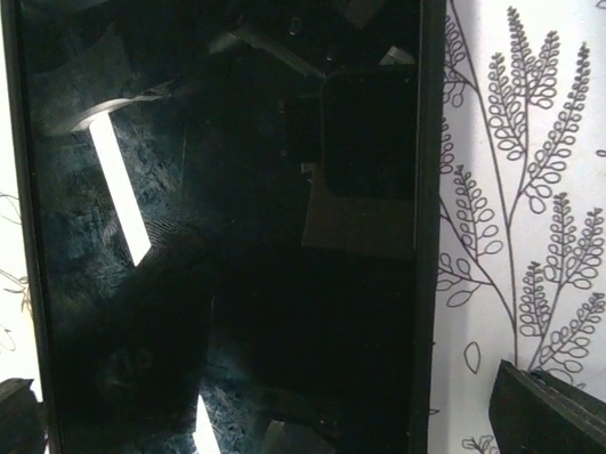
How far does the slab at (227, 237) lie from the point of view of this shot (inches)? 3.8 in
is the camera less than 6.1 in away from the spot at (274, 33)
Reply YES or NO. YES
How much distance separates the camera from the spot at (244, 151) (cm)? 9.2 cm
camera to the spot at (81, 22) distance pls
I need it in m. 0.091 m
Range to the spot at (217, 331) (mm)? 99 mm
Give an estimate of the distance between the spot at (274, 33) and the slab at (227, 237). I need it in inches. 1.5 in
